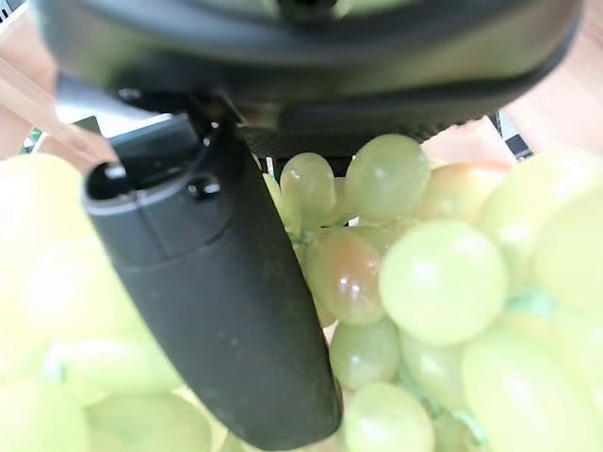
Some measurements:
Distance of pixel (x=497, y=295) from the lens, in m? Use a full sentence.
Pixel (x=497, y=295) appears at a camera distance of 0.06 m.

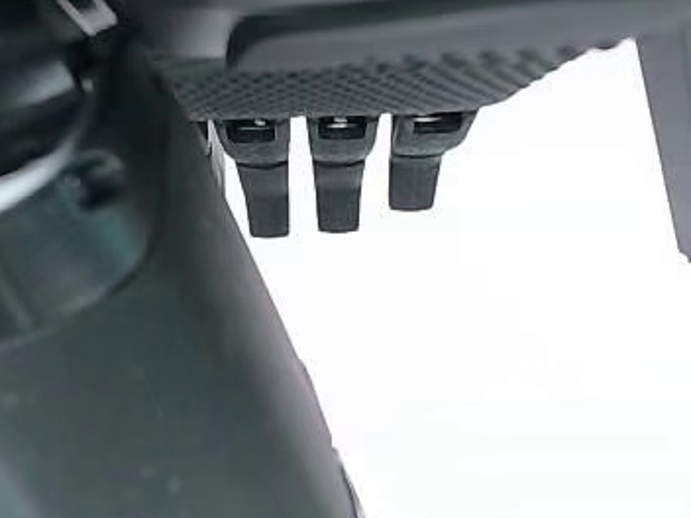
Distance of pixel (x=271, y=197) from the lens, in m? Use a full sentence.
Pixel (x=271, y=197) appears at a camera distance of 0.16 m.

